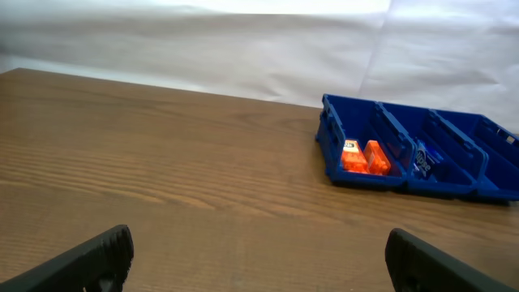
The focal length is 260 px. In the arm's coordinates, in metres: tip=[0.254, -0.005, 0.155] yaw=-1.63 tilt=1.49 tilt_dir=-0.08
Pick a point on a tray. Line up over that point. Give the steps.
Tray: pixel (454, 165)
Spot straight below the gripper: below the image
Error right in the image ≈ 0.300 m
Error up in the image ≈ 0.268 m
Image right, in the arm's axes = (cos(yaw), sin(yaw)) = (cos(-1.63), sin(-1.63)) = (-0.059, -0.998)
Image up, in the arm's axes = (-sin(yaw), cos(yaw)) = (0.998, -0.059)
Move = error right · image right + error up · image up = 0.300 · (-0.059, -0.998) + 0.268 · (0.998, -0.059) = (0.250, -0.315) m
New position = tip + move = (0.254, -0.005) + (0.250, -0.315) = (0.504, -0.320) m
Distance to move = √(0.250² + (-0.315)²) = 0.402 m
Lined up before moving (within 0.02 m)? 0.402 ≥ 0.02, so no
